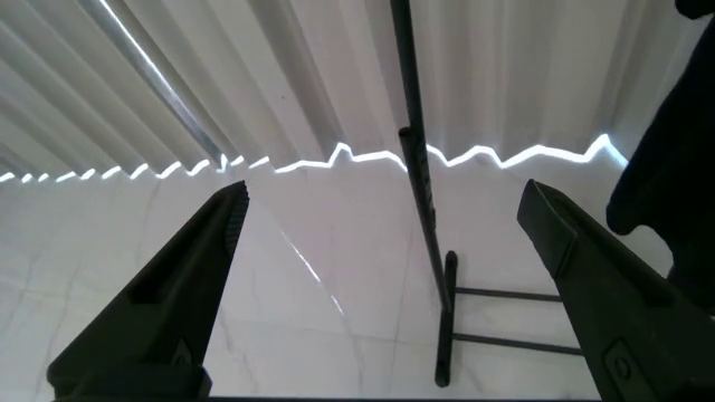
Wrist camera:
[INFO] estimated depth of the spot at column 291, row 66: 110.7cm.
[INFO] d(the spot at column 103, row 241, the spot at column 464, row 334): 152.2cm.
[INFO] depth at the spot at column 504, row 72: 96.7cm.
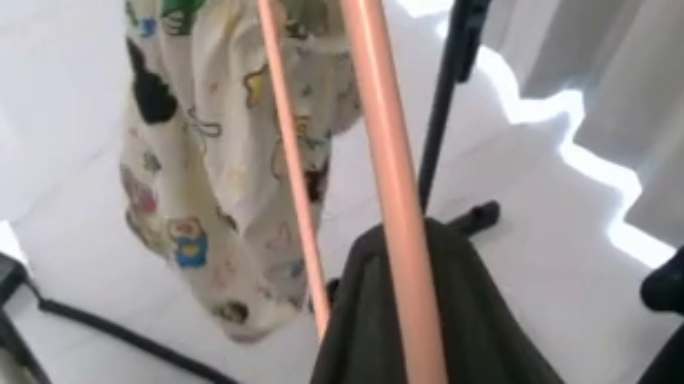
[INFO] estimated depth of the spot at column 65, row 291: 122.8cm.
[INFO] d(the spot at column 65, row 291, the spot at column 574, row 329): 88.9cm.
[INFO] depth at the spot at column 591, row 236: 133.9cm.
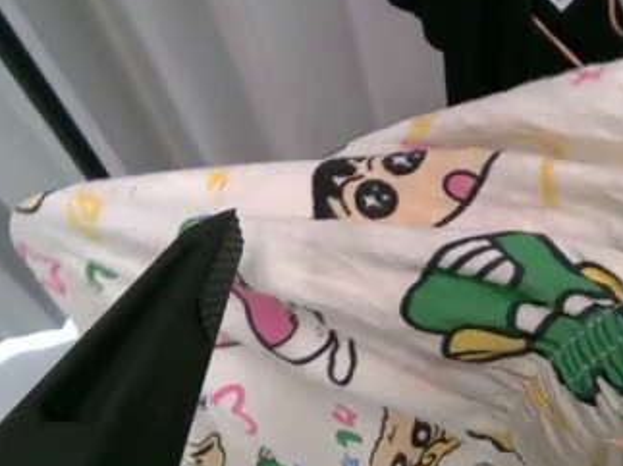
[INFO] estimated depth of the spot at column 317, row 124: 120.1cm.
[INFO] d(the spot at column 315, row 51, the spot at column 496, row 33): 54.3cm.
[INFO] depth at the spot at column 161, row 29: 106.2cm.
